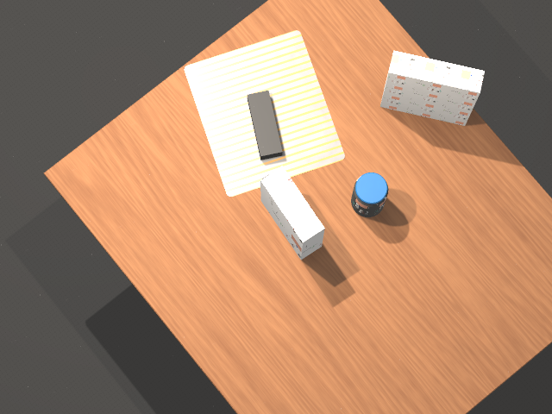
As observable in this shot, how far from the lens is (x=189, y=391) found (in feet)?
14.301

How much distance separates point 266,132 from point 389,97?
0.996ft

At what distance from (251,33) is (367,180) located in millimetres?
509

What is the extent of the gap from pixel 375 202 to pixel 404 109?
297 mm

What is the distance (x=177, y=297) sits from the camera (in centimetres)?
369.9

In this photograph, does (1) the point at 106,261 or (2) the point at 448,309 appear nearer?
(2) the point at 448,309

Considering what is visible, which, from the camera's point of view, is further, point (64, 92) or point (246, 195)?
point (64, 92)

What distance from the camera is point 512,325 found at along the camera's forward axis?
3688 millimetres

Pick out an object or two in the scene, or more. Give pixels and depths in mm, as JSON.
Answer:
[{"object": "jar", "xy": [369, 195], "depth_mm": 3603}, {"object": "box", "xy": [431, 88], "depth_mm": 3565}]

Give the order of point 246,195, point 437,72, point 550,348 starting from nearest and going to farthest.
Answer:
point 437,72 < point 246,195 < point 550,348

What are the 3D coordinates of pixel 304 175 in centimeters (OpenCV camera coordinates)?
(6.7, -7.6, 376.3)

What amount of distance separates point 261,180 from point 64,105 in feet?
3.860

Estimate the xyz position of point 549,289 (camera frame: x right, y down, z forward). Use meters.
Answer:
(0.647, 0.195, 3.707)

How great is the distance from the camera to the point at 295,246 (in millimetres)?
3662

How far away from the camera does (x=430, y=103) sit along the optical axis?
12.078 ft

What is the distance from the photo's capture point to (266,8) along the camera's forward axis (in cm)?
385.3

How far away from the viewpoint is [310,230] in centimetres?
351.2

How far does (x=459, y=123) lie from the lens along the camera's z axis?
378.3 cm
